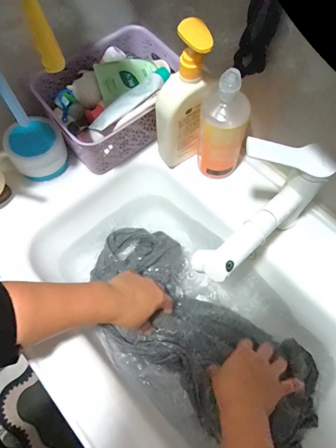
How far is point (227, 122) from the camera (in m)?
0.451
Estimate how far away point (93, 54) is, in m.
0.505
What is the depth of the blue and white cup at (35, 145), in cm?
52.5
